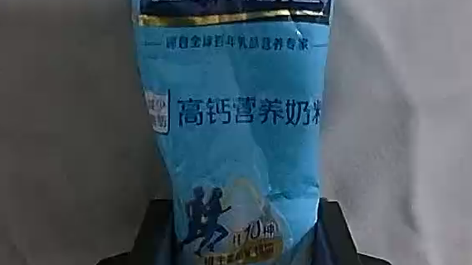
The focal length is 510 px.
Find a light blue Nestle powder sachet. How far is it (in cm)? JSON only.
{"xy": [236, 19], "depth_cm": 8.5}
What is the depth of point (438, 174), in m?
0.11
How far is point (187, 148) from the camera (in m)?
0.09
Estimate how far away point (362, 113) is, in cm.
10.3
